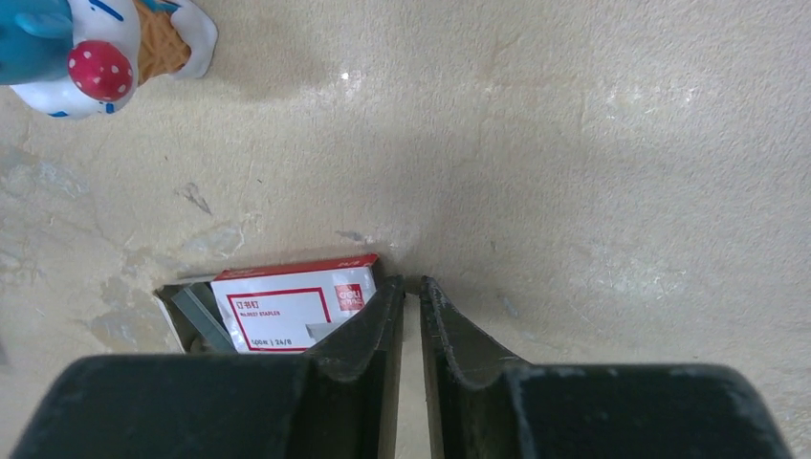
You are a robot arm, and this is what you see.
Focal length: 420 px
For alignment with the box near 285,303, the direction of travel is left.
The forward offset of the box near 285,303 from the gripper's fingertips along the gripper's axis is 5 mm.
